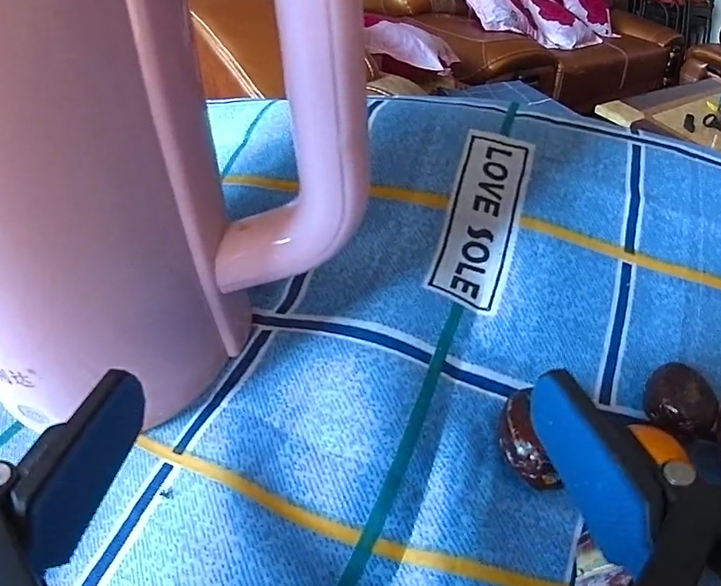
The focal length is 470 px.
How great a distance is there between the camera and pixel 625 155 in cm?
22.4

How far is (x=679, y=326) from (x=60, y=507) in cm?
24.5

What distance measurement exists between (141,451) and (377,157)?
18.4 cm

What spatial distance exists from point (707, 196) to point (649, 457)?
0.209 meters

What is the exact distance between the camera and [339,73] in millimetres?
118

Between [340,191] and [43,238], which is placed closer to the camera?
[43,238]

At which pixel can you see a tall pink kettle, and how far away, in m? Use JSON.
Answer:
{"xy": [58, 114], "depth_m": 0.097}

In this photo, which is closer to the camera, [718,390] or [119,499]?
[119,499]

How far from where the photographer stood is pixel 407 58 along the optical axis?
1118 millimetres

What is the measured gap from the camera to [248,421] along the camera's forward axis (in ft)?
0.575

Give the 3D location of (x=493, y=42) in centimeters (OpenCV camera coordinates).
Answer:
(53.6, -96.1, 160.1)

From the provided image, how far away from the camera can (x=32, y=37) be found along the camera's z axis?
81 millimetres

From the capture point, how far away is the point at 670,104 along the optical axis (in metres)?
1.295

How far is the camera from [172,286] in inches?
6.12

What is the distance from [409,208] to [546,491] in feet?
0.482

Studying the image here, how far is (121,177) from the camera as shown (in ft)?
0.395

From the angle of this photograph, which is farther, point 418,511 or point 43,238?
point 418,511

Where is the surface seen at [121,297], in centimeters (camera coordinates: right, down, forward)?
(-7.7, 0.3, 13.9)
